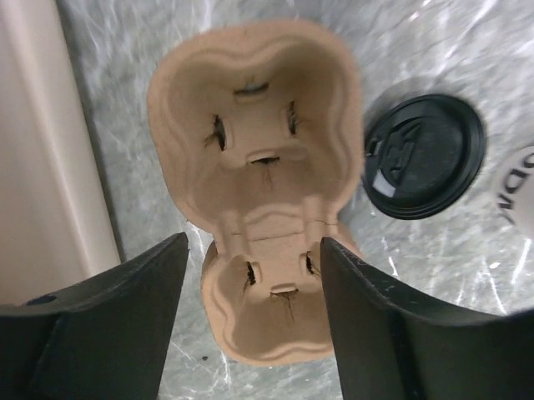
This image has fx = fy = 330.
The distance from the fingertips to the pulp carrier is 7.1 cm.
